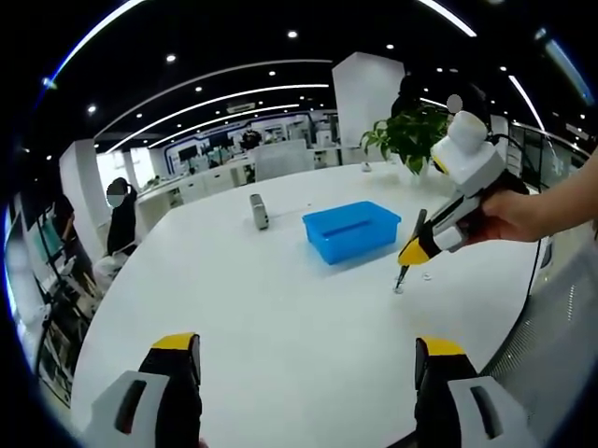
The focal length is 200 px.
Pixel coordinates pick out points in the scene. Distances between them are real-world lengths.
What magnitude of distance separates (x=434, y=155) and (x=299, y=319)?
0.260 m

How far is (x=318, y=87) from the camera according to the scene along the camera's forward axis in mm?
3866

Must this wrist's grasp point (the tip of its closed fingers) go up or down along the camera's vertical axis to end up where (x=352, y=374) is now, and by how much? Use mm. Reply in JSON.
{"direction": "down", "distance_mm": 83}

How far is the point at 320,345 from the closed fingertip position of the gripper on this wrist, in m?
0.117

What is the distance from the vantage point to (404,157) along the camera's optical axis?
633 millimetres

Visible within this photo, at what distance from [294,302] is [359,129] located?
3.457 m

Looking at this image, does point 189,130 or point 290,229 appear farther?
point 189,130

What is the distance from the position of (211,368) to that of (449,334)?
303mm

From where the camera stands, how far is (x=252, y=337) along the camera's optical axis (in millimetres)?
231

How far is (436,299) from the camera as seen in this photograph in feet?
0.776

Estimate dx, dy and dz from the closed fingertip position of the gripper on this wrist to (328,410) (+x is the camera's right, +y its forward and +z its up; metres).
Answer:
(0.015, 0.026, -0.107)

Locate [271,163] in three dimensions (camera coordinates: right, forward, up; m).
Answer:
(-0.323, 1.542, 0.659)

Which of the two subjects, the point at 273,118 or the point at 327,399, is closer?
the point at 327,399

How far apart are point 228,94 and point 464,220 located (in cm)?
494.7

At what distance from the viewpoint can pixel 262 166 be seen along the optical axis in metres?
1.515

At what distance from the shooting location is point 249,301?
290 millimetres

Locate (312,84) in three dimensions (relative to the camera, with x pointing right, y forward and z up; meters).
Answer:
(0.063, 3.651, 3.824)

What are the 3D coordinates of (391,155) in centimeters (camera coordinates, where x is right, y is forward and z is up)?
(33.1, 69.2, 35.1)

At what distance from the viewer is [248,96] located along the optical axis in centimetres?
385.0

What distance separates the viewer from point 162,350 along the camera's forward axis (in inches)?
2.47

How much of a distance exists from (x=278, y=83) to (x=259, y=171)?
3.651m

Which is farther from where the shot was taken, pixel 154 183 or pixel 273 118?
pixel 273 118

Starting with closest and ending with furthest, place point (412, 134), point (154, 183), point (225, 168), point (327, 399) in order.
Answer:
point (327, 399) → point (412, 134) → point (225, 168) → point (154, 183)

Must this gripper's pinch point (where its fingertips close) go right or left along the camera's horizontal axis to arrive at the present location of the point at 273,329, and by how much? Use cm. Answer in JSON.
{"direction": "left", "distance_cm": 5.2}

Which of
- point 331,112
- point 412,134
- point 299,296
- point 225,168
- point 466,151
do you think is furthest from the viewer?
point 331,112

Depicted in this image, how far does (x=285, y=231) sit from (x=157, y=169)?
20.608 ft

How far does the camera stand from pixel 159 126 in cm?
340.8
